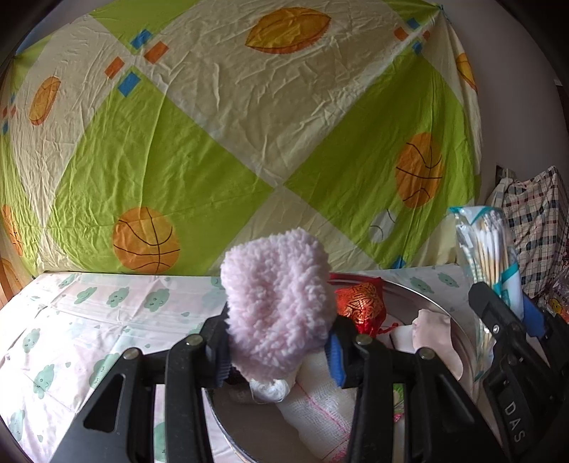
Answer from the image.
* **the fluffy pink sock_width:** 5 centimeters
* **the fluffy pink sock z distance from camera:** 9 centimeters
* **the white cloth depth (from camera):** 14 centimeters
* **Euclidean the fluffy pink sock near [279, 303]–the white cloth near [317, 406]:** 12 centimeters
